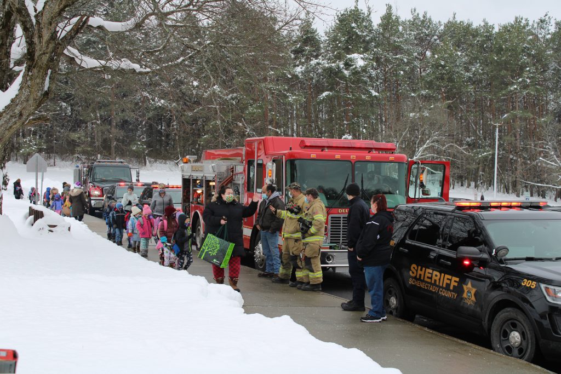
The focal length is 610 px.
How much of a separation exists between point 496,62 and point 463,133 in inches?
510

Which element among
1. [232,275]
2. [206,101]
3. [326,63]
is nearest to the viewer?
[232,275]

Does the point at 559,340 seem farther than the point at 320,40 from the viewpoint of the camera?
No

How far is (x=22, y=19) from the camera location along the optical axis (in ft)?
37.6

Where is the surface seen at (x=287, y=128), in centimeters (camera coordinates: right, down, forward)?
(54, -467, 4859)

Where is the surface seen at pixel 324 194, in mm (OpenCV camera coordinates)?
(844, 149, 11836)

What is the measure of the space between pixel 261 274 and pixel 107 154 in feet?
198

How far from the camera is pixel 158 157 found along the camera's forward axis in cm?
7562

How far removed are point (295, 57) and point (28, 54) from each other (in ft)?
130

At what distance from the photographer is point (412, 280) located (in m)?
8.22

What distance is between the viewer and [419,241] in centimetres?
823

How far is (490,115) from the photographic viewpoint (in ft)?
211

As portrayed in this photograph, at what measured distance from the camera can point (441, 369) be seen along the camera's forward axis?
600 centimetres

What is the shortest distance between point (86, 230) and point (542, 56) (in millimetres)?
53186

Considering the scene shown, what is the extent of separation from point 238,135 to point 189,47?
359 inches

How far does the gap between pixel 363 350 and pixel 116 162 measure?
29.7 metres

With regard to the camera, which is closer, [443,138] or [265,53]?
[265,53]

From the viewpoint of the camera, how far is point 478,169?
71812 mm

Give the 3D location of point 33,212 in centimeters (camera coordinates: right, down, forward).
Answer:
(-697, 71, 1720)

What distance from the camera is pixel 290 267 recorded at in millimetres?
11383

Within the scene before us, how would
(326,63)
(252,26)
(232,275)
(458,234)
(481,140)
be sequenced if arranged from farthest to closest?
(481,140) > (326,63) > (252,26) > (232,275) > (458,234)

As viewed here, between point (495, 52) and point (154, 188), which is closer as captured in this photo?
point (154, 188)

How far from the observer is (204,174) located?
1653 centimetres
